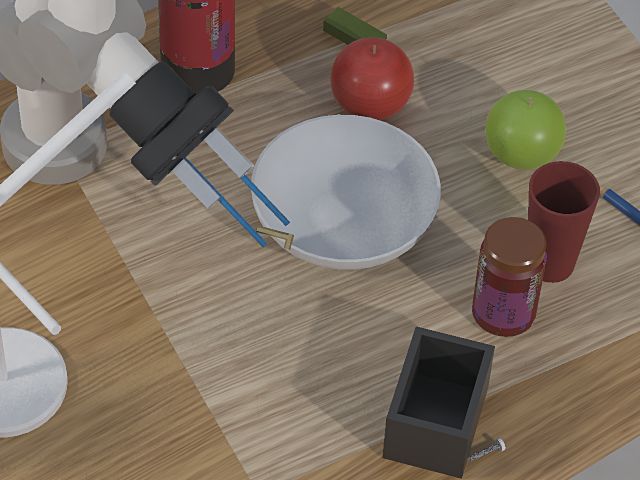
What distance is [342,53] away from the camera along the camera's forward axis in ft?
7.07

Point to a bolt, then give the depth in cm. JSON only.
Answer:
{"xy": [489, 449], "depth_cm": 194.5}

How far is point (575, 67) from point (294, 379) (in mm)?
487

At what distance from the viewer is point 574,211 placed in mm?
2049

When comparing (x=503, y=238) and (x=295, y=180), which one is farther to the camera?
(x=295, y=180)

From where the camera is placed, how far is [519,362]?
2.01 m

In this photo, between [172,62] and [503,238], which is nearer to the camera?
[503,238]

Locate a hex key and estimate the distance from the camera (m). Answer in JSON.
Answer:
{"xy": [277, 235], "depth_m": 1.970}

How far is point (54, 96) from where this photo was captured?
80.82 inches

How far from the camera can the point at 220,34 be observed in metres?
2.14

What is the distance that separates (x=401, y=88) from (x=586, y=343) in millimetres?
319

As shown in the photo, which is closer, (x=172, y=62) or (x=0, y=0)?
(x=172, y=62)

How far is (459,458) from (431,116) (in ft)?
1.40

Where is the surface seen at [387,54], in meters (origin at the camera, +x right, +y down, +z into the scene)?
(0.067, -0.183, 2.141)

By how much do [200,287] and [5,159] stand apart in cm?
24.7

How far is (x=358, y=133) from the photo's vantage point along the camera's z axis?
2.13 m

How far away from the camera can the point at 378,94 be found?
2.13 m

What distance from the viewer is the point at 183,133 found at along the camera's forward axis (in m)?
1.95

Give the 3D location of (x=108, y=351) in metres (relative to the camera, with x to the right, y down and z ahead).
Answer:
(-0.196, 0.103, 2.007)
